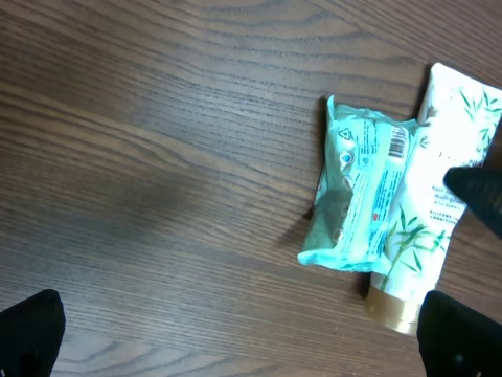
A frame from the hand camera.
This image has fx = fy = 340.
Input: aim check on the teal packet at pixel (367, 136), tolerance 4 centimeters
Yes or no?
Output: no
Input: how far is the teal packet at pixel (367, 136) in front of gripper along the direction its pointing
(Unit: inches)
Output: Around 6.4 inches to go.
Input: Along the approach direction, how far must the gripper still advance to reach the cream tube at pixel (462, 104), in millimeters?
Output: Roughly 206 millimeters ahead of the tips.
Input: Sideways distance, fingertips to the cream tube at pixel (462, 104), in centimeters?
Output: Estimate: 18.5 centimeters to the right.
